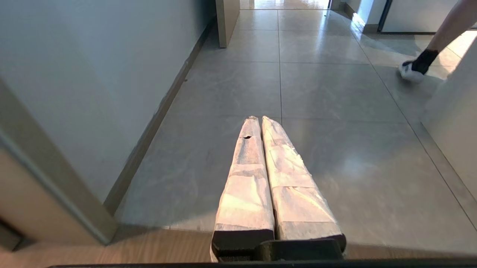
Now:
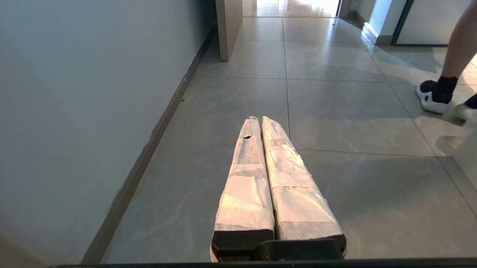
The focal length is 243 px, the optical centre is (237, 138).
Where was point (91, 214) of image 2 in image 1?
[113, 161]
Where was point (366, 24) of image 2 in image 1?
[354, 14]
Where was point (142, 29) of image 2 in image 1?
[152, 11]
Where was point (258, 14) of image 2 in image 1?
[255, 7]
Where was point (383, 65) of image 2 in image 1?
[368, 50]
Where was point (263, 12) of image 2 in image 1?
[259, 5]
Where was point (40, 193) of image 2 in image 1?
[78, 131]
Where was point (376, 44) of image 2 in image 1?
[363, 32]
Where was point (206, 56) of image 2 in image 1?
[206, 44]
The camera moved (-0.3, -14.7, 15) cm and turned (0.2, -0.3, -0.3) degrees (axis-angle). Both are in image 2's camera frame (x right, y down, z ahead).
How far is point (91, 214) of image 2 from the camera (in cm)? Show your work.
In image 1: (113, 161)
Lens distortion: small
Corrected for the turn = (113, 161) rotated by (-0.2, 0.3, 0.3) degrees = (114, 161)
Disparity in y = 161 - 214 = -53 px
Pixels from centre = 161 - 138 = 23 px
Depth = (focal length * move down - pixels from centre * move ahead) / disparity = (243 * (-14.7) - 23 * 15) / (-53) = (-3572.1 - 345) / (-53) = -3917.1 / (-53) = 73.9 cm
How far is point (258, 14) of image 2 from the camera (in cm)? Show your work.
In image 1: (255, 7)
Lens distortion: small
Corrected for the turn = (255, 7) rotated by (-0.2, 0.3, 0.3) degrees = (257, 8)
Disparity in y = 8 - 14 = -6 px, too small to triangulate
Depth ~ 256.1 cm
